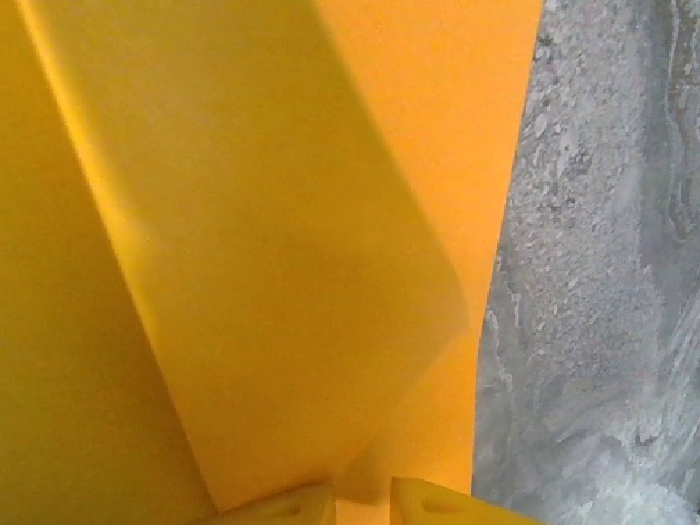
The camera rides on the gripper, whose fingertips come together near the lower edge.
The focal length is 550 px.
finger-to-paper at 286,247 gap (mm): 50
